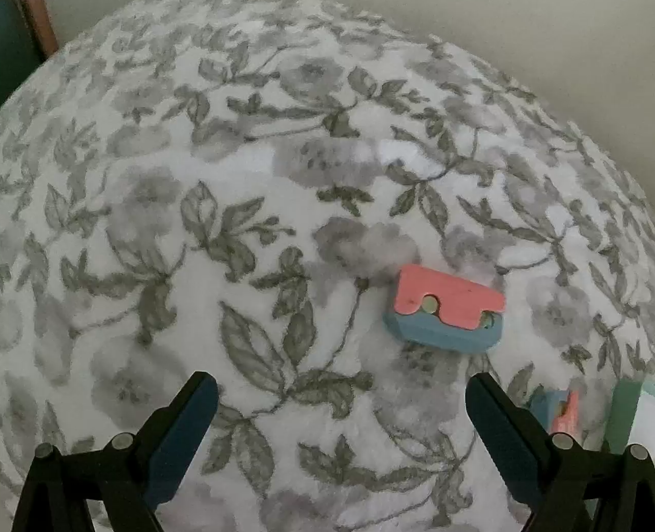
Operator: Would you say the point at 245,468 or the point at 525,330 is farther from the camera?
A. the point at 525,330
B. the point at 245,468
Robot: A
Operator: Relative to the camera, is the point at 511,473 nearer than the point at 126,349?
A. Yes
B. No
Robot: A
Operator: Estimate the distance that separates the point at 525,330 and the point at 479,370.
A. 1.9 inches
B. 3.7 inches
C. 5.2 inches
D. 2.6 inches
Robot: A
Operator: What depth would a depth sensor at the camera report for the point at 479,370?
A. 9.5 inches
B. 3.2 inches
C. 6.6 inches
D. 4.6 inches
Robot: C
Operator: Range to the point at 560,374?
A. 1.7 inches
B. 6.7 inches
C. 0.9 inches
D. 3.4 inches
Robot: B
Operator: What distance is the point at 403,106 from the camera at?
A. 6.7 inches
B. 9.5 inches
Robot: B
Operator: Find the real distance, not the image one, between the point at 403,106 and the point at 511,473.
A. 6.7 inches
B. 10.5 inches
C. 4.3 inches
D. 2.7 inches
Robot: B
